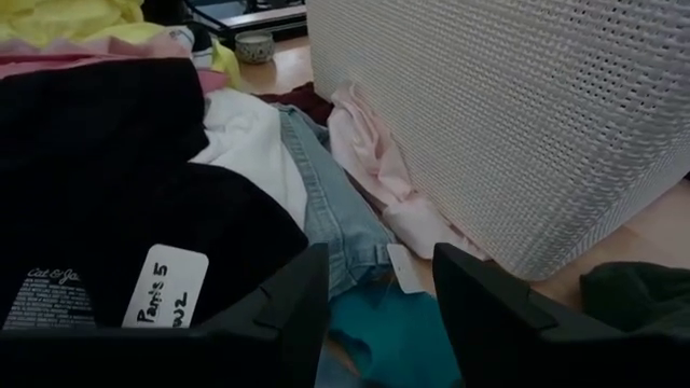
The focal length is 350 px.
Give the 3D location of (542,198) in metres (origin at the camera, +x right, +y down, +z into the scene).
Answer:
(0.119, 0.001, 0.211)

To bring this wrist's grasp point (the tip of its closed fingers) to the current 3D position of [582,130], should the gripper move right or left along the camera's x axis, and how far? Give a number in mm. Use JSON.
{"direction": "right", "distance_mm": 109}

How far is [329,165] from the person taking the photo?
276mm

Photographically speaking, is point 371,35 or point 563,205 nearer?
point 563,205

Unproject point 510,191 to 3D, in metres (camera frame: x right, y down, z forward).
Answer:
(0.108, -0.003, 0.230)

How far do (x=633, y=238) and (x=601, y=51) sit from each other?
22.3 cm

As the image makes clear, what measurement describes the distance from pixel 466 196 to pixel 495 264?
0.060 metres

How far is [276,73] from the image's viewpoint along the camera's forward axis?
1.792ft

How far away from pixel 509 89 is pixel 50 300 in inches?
10.26

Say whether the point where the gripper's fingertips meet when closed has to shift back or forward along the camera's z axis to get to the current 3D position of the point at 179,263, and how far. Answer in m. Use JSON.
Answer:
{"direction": "forward", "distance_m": 0.063}

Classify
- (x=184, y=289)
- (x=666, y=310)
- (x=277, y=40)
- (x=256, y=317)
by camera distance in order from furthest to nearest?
(x=277, y=40) → (x=666, y=310) → (x=184, y=289) → (x=256, y=317)

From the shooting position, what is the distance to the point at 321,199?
0.792 ft

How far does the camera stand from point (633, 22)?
14.2cm

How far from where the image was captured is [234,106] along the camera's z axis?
0.899ft

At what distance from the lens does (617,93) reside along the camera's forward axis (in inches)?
6.17

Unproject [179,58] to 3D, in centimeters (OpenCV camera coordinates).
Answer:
(-13.4, -11.0, 27.6)

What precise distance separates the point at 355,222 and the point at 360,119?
0.431 feet

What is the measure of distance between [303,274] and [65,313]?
0.495 feet

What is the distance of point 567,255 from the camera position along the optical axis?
0.237 meters

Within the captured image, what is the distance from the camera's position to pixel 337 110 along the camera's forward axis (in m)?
0.346

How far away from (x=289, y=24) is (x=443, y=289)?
685mm

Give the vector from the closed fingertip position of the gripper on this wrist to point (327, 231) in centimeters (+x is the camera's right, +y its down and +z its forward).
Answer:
(-2.3, 0.4, 11.6)

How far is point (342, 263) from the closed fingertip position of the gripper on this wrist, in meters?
0.123

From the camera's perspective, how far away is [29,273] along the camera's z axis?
0.532 ft

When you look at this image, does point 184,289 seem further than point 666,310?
No

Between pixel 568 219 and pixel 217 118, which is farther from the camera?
pixel 217 118

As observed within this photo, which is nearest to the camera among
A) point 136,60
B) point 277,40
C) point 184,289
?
point 184,289
